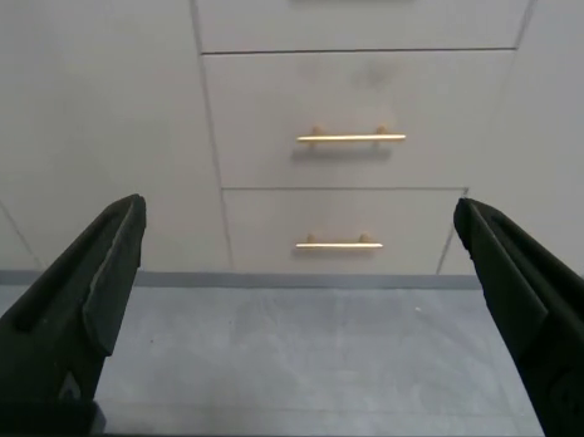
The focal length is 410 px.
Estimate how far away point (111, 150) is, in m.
0.64
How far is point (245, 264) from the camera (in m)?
0.80
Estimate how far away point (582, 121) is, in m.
0.57
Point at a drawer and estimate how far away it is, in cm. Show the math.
Pixel: (405, 217)
Edges: (229, 231), (448, 231)
Span in the image = 448 − 229 = 219 px
Real span ≈ 38.5 cm
Depth = focal length × real span ÷ span in the image = 410 × 38.5 ÷ 219 = 72.1 cm
